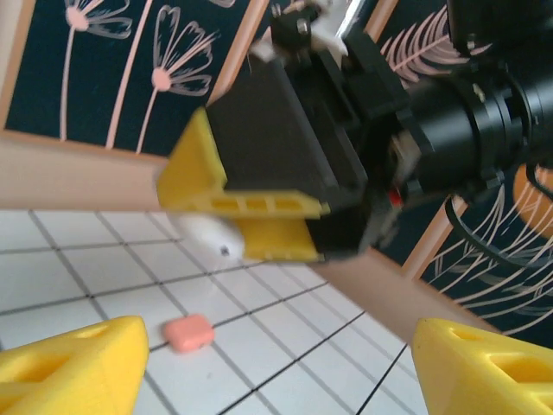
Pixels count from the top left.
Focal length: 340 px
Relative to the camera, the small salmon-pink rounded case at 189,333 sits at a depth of 40.1 centimeters.
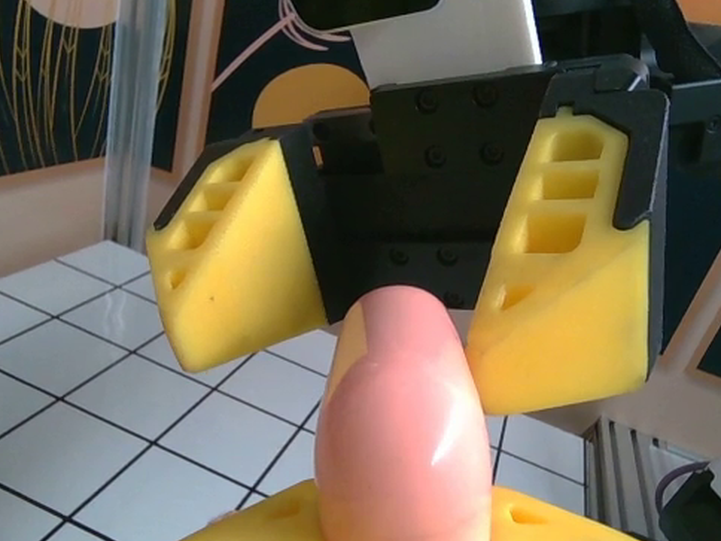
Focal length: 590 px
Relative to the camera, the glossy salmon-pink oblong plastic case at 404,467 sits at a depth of 6.2 centimeters.
